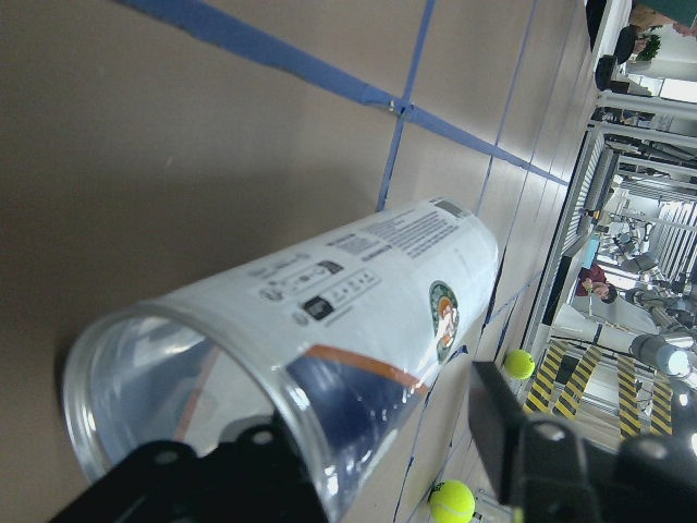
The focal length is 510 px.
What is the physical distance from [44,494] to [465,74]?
1.081 feet

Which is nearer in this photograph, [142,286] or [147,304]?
[147,304]

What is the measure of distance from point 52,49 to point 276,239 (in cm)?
11.0

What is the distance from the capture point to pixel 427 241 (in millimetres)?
199

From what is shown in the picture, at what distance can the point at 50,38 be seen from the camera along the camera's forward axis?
10.9 centimetres

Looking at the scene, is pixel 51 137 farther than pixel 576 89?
No

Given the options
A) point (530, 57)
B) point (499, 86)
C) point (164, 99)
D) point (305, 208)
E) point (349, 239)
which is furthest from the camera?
point (530, 57)

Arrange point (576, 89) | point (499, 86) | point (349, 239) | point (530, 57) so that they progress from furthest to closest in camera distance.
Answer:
point (576, 89), point (530, 57), point (499, 86), point (349, 239)

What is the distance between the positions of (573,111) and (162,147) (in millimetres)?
932

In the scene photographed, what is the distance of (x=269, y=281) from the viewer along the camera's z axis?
0.130 m

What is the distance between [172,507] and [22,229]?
71 mm

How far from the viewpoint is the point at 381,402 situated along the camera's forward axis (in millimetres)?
129

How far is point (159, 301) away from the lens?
116 millimetres

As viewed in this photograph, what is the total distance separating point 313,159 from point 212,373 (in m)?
0.095

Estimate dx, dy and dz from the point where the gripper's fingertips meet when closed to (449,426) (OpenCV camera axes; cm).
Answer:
(12.0, 20.0, 56.9)

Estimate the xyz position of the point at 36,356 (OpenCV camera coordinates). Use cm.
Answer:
(-8.1, 2.5, 12.9)

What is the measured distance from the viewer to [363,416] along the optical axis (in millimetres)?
121

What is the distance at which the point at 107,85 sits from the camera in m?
0.124

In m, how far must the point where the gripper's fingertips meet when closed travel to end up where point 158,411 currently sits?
0.076

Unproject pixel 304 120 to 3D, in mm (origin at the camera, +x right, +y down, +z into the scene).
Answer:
(-21, -55, 200)

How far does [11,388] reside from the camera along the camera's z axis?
12.5 cm

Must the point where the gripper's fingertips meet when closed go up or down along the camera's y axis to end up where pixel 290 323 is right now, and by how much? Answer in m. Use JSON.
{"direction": "up", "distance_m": 0.024}

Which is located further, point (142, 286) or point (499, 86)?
point (499, 86)

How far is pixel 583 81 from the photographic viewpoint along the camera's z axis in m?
0.924

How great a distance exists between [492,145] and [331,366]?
406mm

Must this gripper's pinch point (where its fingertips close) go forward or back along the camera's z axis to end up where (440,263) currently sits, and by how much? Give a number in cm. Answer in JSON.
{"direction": "forward", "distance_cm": 3.3}

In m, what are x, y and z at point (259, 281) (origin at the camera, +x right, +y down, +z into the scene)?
(-0.025, 0.006, 0.129)
